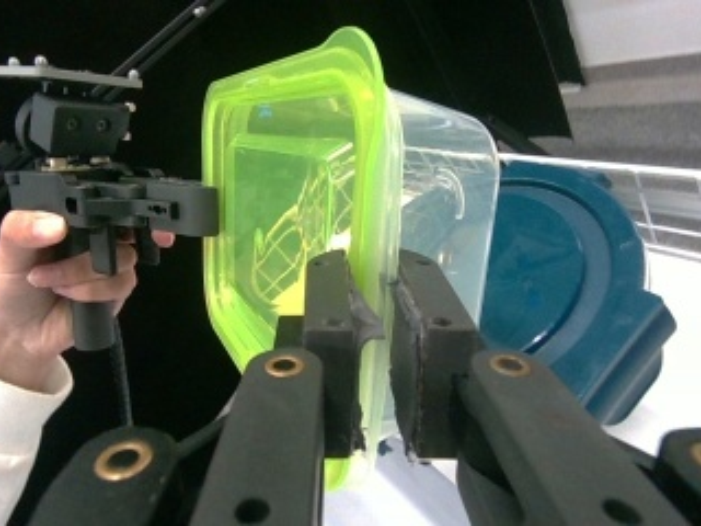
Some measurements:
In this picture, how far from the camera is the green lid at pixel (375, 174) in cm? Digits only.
9.7
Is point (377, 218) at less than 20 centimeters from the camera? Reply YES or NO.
YES
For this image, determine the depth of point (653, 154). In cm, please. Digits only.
145.4
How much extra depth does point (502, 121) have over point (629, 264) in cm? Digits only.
135.6
